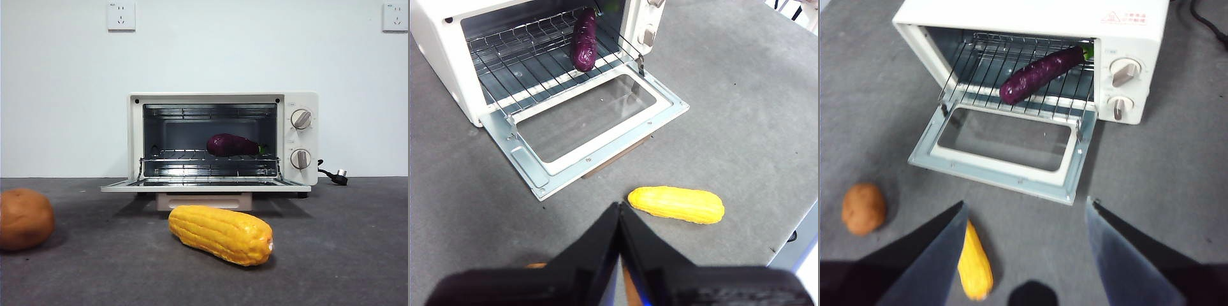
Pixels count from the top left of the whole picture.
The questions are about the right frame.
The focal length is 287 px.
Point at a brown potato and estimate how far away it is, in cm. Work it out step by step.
Pixel: (863, 209)
Opposite edges: (863, 183), (863, 235)
Apparent size = 235 − 183 = 52 px
Actual size ≈ 8.6 cm
Depth = focal length × actual size / apparent size = 287 × 8.6 / 52 = 47.5 cm
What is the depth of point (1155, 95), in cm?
50.5
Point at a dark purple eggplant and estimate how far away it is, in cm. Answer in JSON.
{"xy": [1041, 74], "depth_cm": 42.6}
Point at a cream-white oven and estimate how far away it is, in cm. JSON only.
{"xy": [1043, 14], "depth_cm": 35.0}
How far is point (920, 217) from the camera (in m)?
0.49
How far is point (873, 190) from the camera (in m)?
0.48
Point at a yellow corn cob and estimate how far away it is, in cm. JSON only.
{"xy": [976, 268], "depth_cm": 39.8}
